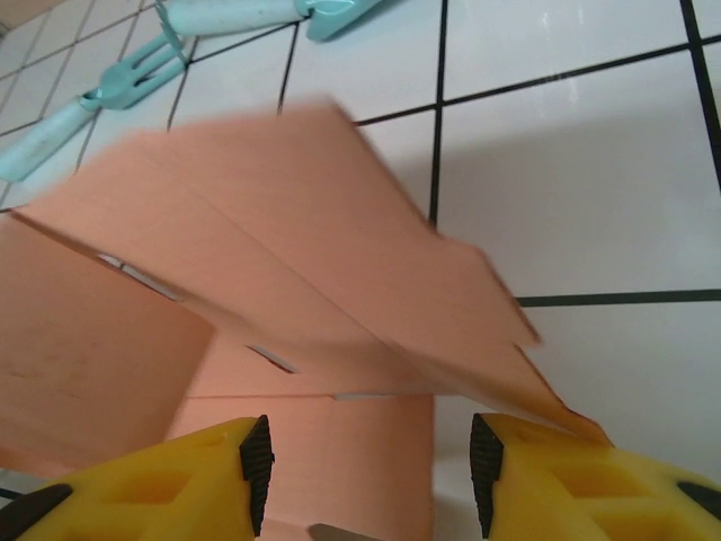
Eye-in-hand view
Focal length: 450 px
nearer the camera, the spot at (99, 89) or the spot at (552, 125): The spot at (552, 125).
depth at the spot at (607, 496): 0.067 metres.
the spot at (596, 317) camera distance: 0.147 metres.
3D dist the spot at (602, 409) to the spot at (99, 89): 0.413 metres.
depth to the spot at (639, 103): 0.168 metres.
